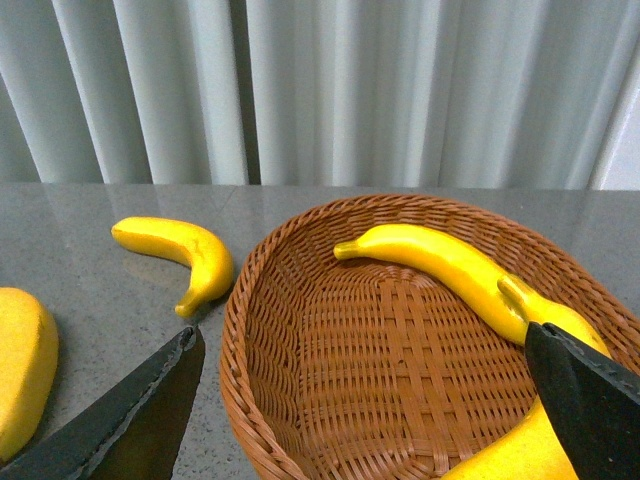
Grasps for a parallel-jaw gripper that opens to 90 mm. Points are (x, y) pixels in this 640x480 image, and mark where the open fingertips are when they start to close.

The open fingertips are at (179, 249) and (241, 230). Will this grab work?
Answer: No

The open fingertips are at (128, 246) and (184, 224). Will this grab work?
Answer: No

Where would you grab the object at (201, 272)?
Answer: [[169, 273], [236, 251]]

